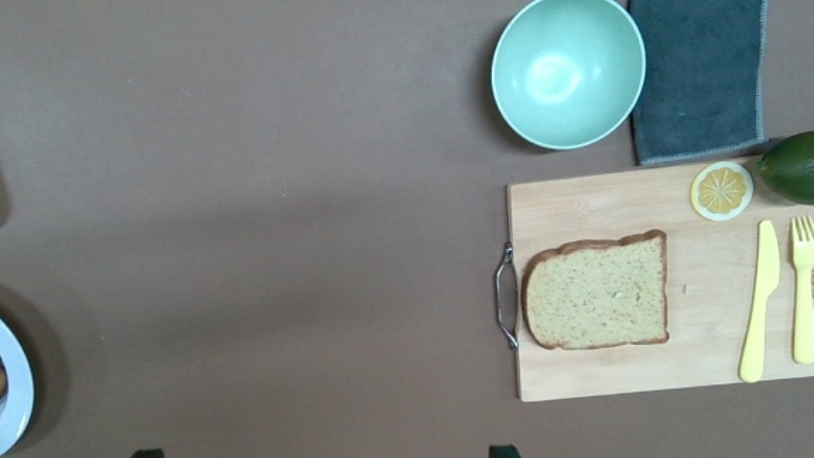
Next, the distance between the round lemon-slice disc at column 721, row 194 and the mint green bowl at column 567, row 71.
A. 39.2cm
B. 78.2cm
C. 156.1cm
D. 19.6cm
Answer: D
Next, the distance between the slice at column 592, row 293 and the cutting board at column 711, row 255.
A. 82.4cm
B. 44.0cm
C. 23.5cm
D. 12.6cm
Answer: D
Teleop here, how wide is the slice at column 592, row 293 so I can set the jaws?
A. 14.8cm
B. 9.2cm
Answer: A
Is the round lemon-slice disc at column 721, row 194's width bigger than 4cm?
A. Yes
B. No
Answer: A
